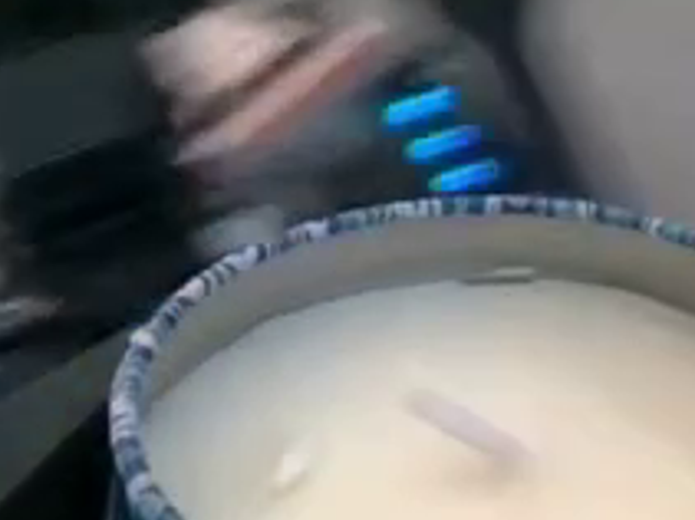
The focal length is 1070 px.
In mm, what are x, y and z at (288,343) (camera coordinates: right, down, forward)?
(-5, 8, 99)

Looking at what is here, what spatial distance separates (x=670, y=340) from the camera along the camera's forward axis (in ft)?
0.314

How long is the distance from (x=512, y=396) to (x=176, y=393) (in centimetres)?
2.9

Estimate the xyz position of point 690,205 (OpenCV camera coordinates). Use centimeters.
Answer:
(76.9, -12.3, 237.1)

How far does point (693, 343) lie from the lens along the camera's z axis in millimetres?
95

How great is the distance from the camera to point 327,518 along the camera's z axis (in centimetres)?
8.3

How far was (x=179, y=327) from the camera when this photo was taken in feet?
0.318

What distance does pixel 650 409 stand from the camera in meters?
0.090

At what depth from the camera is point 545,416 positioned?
9.0 centimetres

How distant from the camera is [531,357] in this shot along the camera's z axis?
9.6cm

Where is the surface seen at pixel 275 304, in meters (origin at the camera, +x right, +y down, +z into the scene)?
(-0.007, 0.004, 0.102)

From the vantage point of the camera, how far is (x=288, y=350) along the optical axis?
98 mm

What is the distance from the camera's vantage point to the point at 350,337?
0.099m
